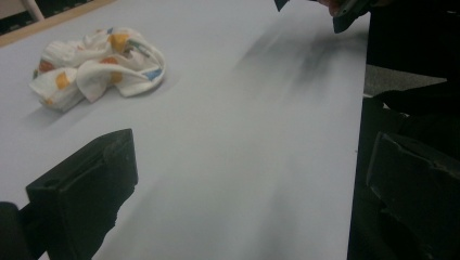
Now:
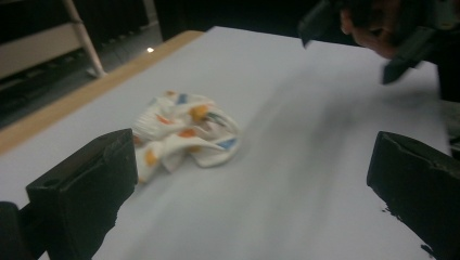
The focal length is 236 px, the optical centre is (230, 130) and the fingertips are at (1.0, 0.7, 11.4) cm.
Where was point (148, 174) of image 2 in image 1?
[60, 98]
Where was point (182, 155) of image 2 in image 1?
[103, 85]
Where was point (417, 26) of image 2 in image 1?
out of view
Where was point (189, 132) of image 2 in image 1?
[109, 60]
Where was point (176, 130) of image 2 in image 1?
[94, 57]
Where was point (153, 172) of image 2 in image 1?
[68, 98]
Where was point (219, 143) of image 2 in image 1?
[143, 73]
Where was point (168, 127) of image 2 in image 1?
[85, 53]
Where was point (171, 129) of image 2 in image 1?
[89, 55]
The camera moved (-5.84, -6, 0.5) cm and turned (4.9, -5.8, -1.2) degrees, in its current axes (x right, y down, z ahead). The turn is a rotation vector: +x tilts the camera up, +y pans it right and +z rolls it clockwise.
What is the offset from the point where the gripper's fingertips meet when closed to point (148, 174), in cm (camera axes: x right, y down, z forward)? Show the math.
Match in image 1: (60, 98)
Lens distortion: small
Without the rotation = (60, 98) rotated by (-4.9, 5.8, 1.2) degrees = (96, 117)
Shift in y = 117 - 174 = -57 px
Pixels from centre = 117 - 130 = -13 px
Depth = (focal length × move down - pixels from centre × move ahead) / shift = (236 × (-6) - (-13) × 0.5) / (-57) = (-1416 - (-6.5)) / (-57) = -1409.5 / (-57) = 24.7 cm
Right of the camera = (x - centre x) × depth / focal length = (148 - 230) × 24.7 / 236 = -8.6 cm
Down from the camera = (y - centre y) × depth / focal length = (174 - 130) × 24.7 / 236 = 4.6 cm
Offset = (right, down, depth) - fingertips = (-8.6, 4.6, 24.7) - (1.0, 0.7, 11.4) = (-9.6, 3.9, 13.3) cm
Between the fingers? no
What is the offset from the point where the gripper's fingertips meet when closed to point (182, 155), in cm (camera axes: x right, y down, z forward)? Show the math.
Match in image 1: (103, 85)
Lens distortion: small
Without the rotation = (103, 85) rotated by (-4.9, 5.8, 1.2) degrees = (134, 105)
Shift in y = 105 - 155 = -50 px
Pixels from centre = 105 - 130 = -25 px
Depth = (focal length × move down - pixels from centre × move ahead) / shift = (236 × (-6) - (-25) × 0.5) / (-50) = (-1416 - (-12.5)) / (-50) = -1403.5 / (-50) = 28.1 cm
Right of the camera = (x - centre x) × depth / focal length = (182 - 230) × 28.1 / 236 = -5.7 cm
Down from the camera = (y - centre y) × depth / focal length = (155 - 130) × 28.1 / 236 = 3.0 cm
Offset = (right, down, depth) - fingertips = (-5.7, 3.0, 28.1) - (1.0, 0.7, 11.4) = (-6.7, 2.3, 16.7) cm
Between the fingers? no
